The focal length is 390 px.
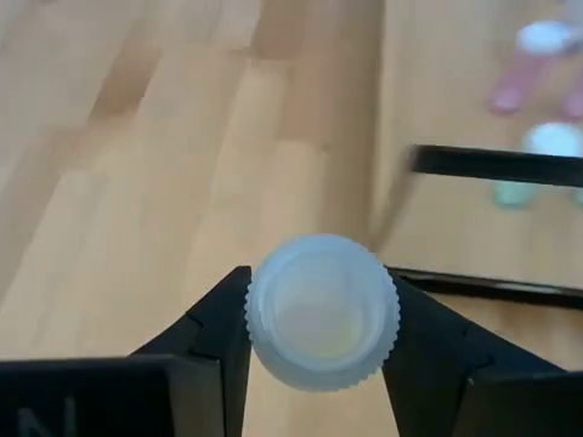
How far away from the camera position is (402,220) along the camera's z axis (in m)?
0.274

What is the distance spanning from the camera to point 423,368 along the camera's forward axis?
0.230 feet

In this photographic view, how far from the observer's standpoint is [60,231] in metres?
0.332

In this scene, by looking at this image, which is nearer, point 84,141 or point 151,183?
point 151,183

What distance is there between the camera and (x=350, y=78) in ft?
1.297

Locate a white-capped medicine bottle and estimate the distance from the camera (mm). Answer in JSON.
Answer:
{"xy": [324, 312], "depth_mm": 79}

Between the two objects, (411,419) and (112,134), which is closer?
(411,419)

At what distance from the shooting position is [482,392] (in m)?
0.052

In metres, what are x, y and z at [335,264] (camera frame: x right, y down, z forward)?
(0.009, 0.010, 0.083)

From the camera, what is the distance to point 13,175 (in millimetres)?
359

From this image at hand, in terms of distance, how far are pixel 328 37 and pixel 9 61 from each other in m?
0.354

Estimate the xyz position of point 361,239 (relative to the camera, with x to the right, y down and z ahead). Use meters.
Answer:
(0.056, 0.017, 0.317)

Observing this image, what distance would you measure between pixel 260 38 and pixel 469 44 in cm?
21.1

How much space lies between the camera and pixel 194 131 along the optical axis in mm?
374

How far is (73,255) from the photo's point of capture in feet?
1.054

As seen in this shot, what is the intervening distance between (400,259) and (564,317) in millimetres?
136

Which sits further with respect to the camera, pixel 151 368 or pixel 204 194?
pixel 204 194

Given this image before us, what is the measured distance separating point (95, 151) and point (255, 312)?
0.350 m
